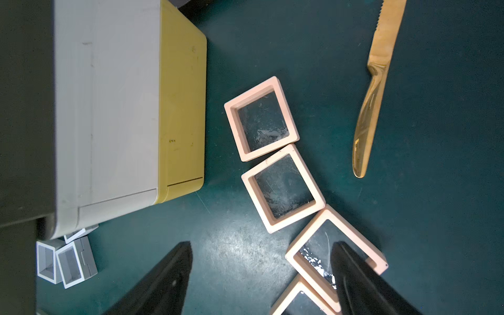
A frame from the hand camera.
Query: Determine the axial distance between the fingertips and the white tier at (109, 108).
a: 0.7 inches
b: 2.6 inches
c: 1.3 inches
d: 0.3 inches
Result: b
Query: In the wrist-mounted camera's picture, how far above or below the tool's aim does the white tier at (109, 108) appear?
a: down 2.3 inches
b: up 2.3 inches
Result: b
Query: Would the gripper have to move left or right to meet the white tier at (109, 108)?
a: left
b: right
Result: a
